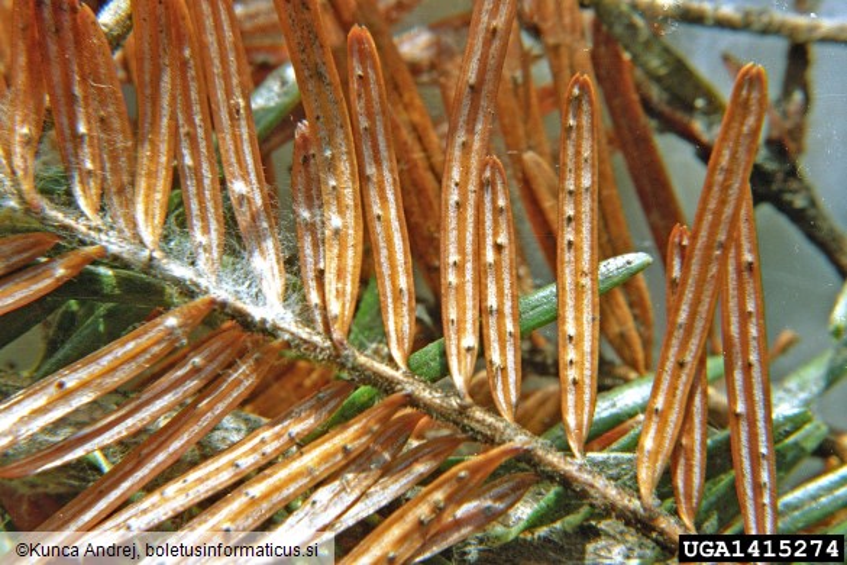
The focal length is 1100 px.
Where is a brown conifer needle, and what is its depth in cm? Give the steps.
Location: (701, 274)
Edge pixels: (645, 504), (753, 65)
Size in the image = sqrt((753 - 645)^2 + (504 - 65)^2) = 452 px
Real size ≈ 2.2 cm
Distance from the camera = focal length * real size / size in the image = 1100 * 2.2 / 452 = 5.4 cm
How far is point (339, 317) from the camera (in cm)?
5.5
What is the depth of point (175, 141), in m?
0.056
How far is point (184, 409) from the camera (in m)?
0.054
